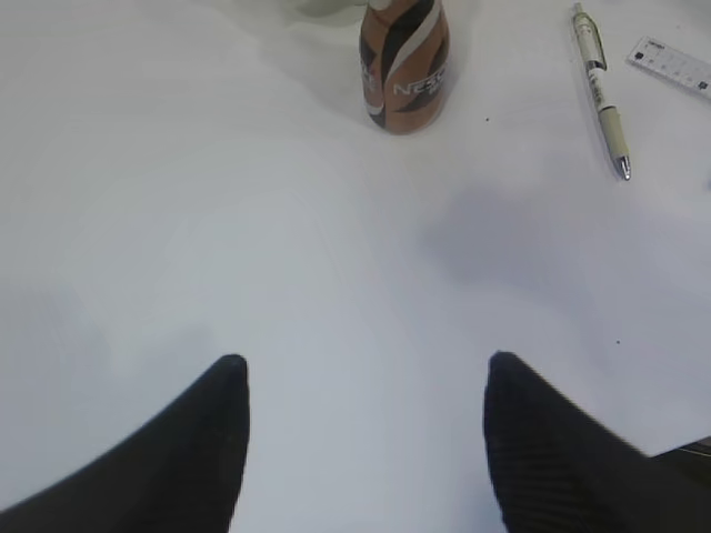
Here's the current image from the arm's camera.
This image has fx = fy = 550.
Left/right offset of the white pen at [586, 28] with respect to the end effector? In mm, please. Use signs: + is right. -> +169
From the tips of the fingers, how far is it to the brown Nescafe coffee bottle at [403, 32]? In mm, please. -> 235
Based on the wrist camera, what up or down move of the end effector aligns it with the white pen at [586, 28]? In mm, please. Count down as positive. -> -79
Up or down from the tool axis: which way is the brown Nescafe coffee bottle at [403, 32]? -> up
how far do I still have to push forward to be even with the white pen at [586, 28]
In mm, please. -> 347
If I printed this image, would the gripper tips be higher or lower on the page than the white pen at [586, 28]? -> lower
